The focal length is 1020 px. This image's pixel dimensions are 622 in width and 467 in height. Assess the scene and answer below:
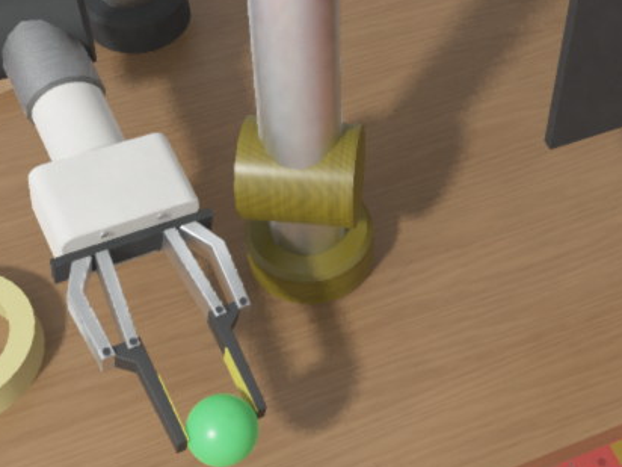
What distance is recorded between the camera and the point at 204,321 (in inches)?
27.67

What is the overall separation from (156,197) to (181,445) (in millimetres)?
145

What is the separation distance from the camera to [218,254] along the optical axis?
608 millimetres

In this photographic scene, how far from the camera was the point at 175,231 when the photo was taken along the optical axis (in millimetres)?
611

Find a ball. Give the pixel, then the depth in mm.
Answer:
[222,429], 544 mm

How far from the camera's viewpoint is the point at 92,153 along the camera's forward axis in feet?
2.01

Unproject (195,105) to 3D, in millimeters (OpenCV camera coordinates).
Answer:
(-91, -102, 827)

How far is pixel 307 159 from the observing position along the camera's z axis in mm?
619

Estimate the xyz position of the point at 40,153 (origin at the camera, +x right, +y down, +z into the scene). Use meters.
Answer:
(-0.206, -0.061, 0.805)

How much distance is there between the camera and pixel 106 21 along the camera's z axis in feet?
2.76

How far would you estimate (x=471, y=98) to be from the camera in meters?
0.81

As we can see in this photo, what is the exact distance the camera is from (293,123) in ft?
1.97
